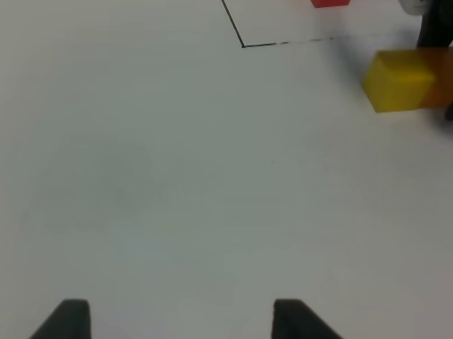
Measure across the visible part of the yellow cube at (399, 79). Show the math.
Physical span ≈ 5.2 cm
Endpoints: (399, 51), (401, 110)
Apparent span = √((401 − 399)² + (110 − 51)²) = 59 px
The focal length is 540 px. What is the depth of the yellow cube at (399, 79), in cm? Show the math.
Distance = focal length × physical span / apparent span = 540 × 5.2 / 59 = 47.6 cm
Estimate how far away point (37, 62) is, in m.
0.505
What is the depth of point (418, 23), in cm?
58.3
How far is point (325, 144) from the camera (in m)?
0.467
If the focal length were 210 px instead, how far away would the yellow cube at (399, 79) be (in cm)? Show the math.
Distance = focal length × physical span / apparent span = 210 × 5.2 / 59 = 18.5 cm
